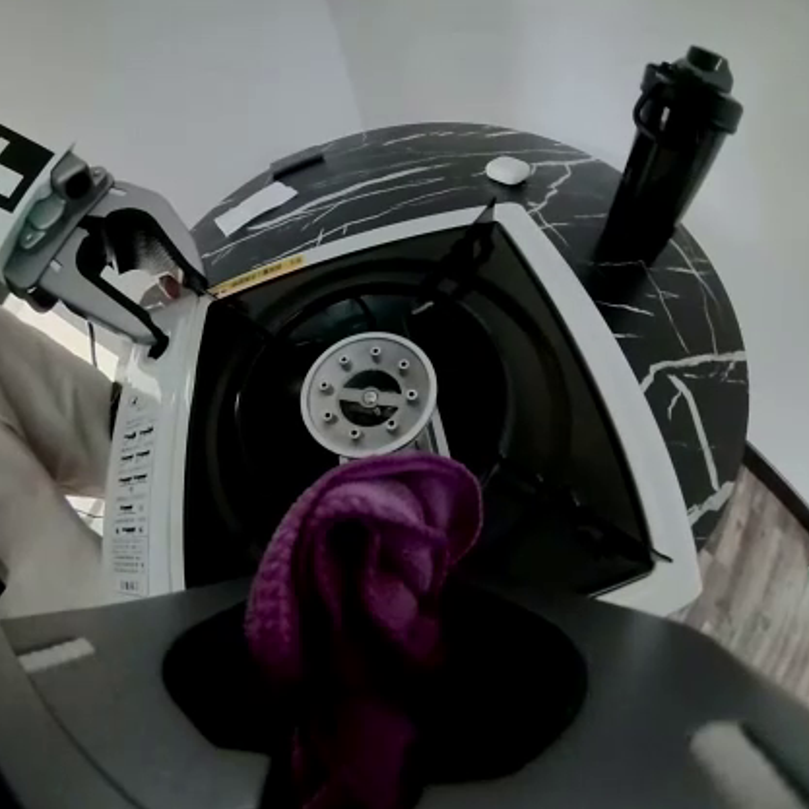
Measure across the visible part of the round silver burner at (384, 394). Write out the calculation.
True span ≈ 6.4 cm
Edges: (301, 394), (435, 394)
Span in the image = 435 − 301 = 134 px
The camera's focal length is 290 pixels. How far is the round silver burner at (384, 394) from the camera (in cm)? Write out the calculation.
Distance = focal length × true span / span in the image = 290 × 6.4 / 134 = 13.9 cm
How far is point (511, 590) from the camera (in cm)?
7.3
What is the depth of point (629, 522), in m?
0.091
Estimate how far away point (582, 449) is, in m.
0.104
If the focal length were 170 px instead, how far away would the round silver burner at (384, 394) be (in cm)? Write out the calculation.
Distance = focal length × true span / span in the image = 170 × 6.4 / 134 = 8.1 cm
